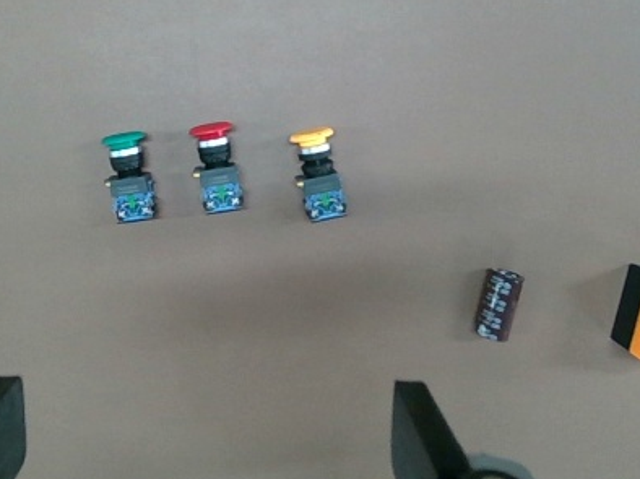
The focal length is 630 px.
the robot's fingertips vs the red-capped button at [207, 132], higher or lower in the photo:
lower
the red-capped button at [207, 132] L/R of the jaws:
left
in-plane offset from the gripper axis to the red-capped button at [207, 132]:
left: 0.028 metres and up: 0.046 metres
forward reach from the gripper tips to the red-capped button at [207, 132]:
0.392 metres
